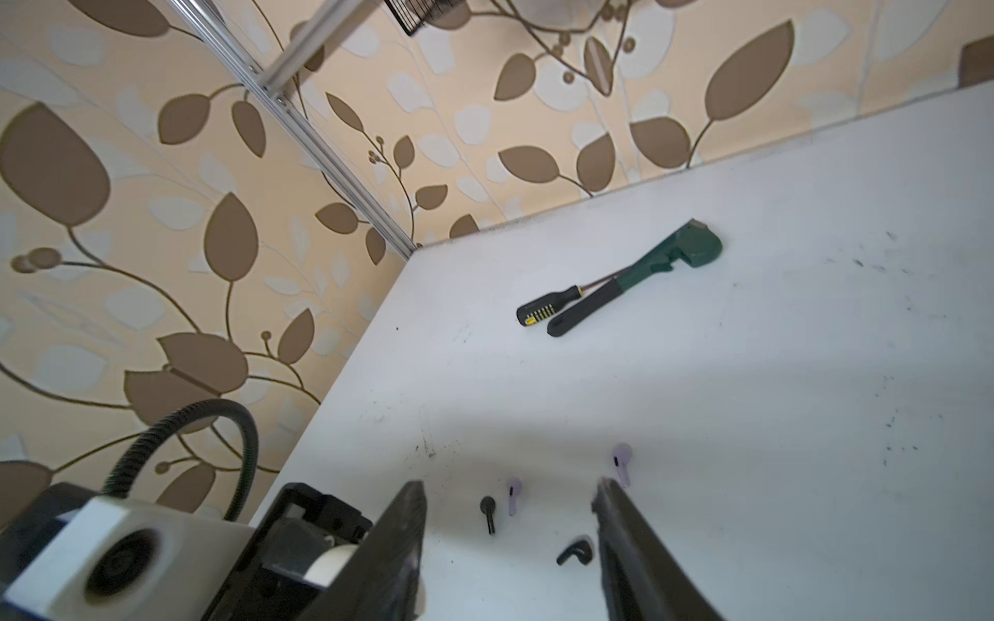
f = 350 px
the lilac earbud at <623, 451> left-right relation to gripper: right
forward reach from fingertips to the lilac earbud at <623, 451> (cm): 16.6
